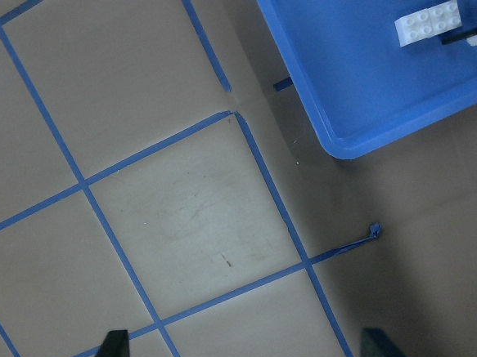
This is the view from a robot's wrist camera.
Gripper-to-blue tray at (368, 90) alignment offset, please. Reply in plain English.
7 inches to the right and 6 inches up in the end effector's frame.
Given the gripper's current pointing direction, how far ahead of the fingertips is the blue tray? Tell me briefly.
Around 14 inches to go.
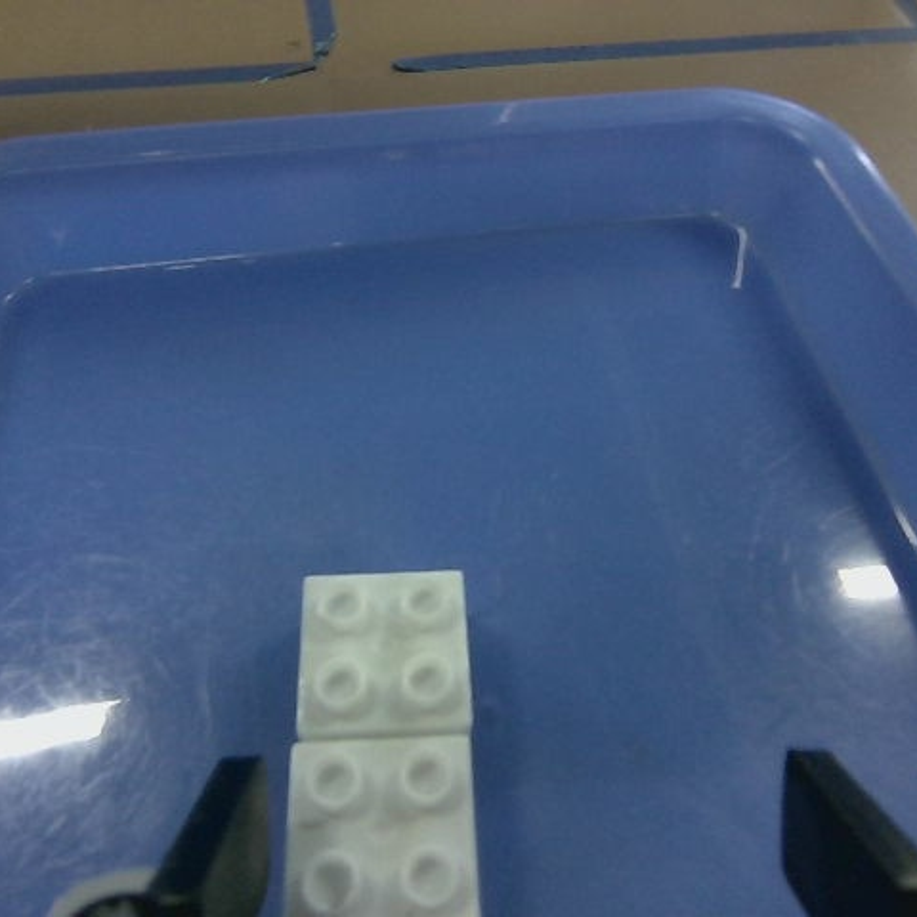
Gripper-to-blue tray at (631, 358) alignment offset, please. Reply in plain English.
1 inch to the right and 3 inches up in the end effector's frame.
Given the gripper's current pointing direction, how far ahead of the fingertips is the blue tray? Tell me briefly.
Around 4 inches to go.
